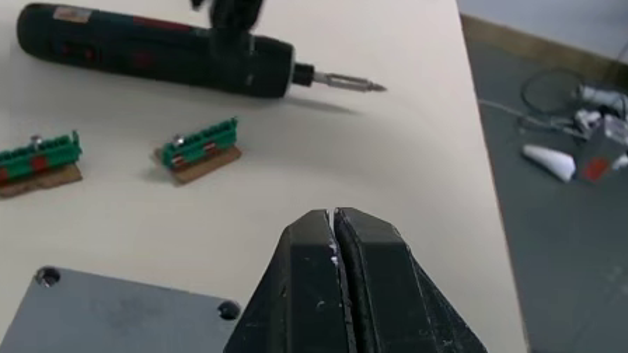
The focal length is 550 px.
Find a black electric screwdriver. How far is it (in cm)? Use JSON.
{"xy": [77, 37], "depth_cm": 33.1}
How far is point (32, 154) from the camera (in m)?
0.270
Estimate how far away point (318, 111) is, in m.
0.377
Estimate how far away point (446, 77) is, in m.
0.450
